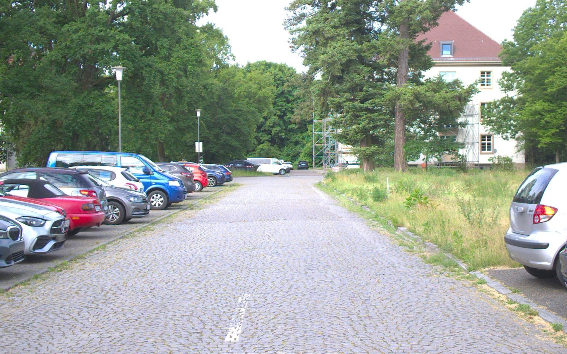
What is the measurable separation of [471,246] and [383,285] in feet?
12.6

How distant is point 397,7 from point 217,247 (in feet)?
201

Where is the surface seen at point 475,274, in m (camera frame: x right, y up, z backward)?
(2.69, -1.39, -14.02)

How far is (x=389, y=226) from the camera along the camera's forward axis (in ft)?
78.5

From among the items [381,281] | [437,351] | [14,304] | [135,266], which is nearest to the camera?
[437,351]

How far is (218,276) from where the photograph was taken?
13.3 m

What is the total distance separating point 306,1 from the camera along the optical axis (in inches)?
3086

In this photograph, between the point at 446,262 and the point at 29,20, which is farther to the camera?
the point at 29,20

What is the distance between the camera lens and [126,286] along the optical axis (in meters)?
12.3

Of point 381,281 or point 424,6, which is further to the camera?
point 424,6

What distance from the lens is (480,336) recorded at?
8962 millimetres

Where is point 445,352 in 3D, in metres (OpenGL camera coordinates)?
(1.32, -1.43, -8.14)

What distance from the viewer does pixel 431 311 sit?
10.2 meters

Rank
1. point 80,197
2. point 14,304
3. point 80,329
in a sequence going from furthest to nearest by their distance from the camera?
point 80,197 > point 14,304 > point 80,329

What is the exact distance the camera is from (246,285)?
12265 millimetres

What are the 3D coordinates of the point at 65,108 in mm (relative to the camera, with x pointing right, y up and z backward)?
(-15476, 4618, -72510)

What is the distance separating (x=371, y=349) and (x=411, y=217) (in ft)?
49.4

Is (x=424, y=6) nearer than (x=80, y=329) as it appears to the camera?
No

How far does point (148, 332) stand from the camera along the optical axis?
29.9 feet

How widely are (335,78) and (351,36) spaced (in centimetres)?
581

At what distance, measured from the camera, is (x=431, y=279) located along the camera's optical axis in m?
13.1

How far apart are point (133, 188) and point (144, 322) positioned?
655 inches

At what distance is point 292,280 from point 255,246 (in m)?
5.12
